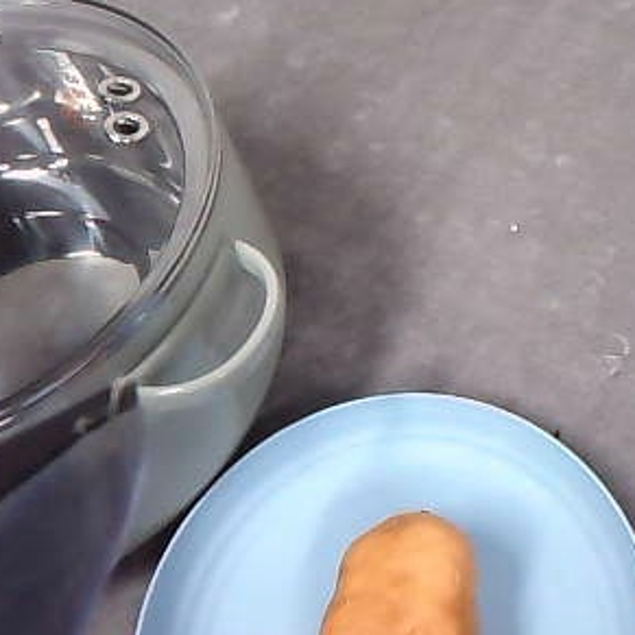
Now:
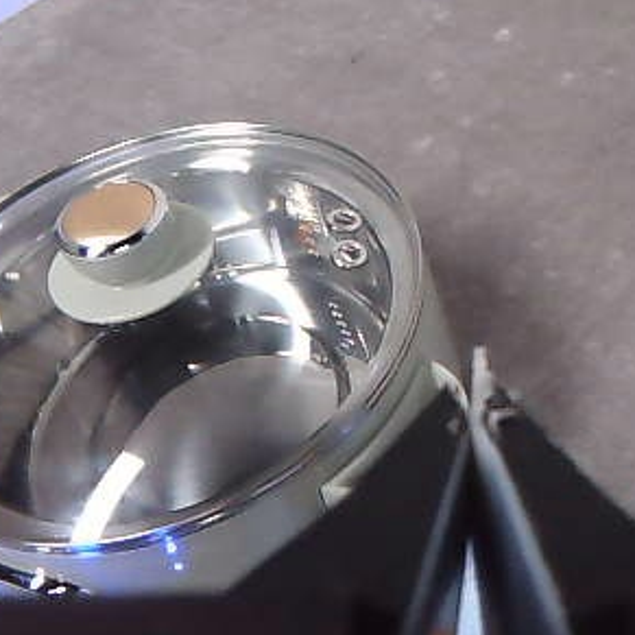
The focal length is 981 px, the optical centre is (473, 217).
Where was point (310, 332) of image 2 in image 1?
[102, 224]
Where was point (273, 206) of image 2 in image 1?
[39, 86]
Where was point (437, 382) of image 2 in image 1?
[242, 262]
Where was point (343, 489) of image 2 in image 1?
[141, 389]
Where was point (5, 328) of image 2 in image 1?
out of view
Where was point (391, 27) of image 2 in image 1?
out of view
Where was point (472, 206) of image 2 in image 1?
[287, 80]
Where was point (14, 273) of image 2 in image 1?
out of view
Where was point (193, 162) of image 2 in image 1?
out of view
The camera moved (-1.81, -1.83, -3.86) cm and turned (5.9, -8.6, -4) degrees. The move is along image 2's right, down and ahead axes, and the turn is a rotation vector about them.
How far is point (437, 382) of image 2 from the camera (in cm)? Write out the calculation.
Match in image 1: (242, 262)
Lens distortion: small
Without the rotation = (242, 262) rotated by (-5.9, 8.6, 4) degrees = (386, 351)
Shift in x = 386 - 437 = -51 px
Pixels from centre = 386 - 473 = -87 px
Depth = (focal length * move right - pixels from centre * move ahead) / shift = (981 * (-1.81) - (-87) * (-3.86)) / (-51) = (-1775.61 - 335.82) / (-51) = -2111.43 / (-51) = 41.4 cm
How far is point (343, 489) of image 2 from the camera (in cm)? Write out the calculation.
Match in image 1: (141, 389)
Lens distortion: small
Without the rotation = (141, 389) rotated by (-5.9, 8.6, 4) degrees = (279, 468)
Shift in x = 279 - 343 = -64 px
Pixels from centre = 279 - 473 = -194 px
Depth = (focal length * move right - pixels from centre * move ahead) / shift = (981 * (-1.81) - (-194) * (-3.86)) / (-64) = (-1775.61 - 748.84) / (-64) = -2524.45 / (-64) = 39.4 cm
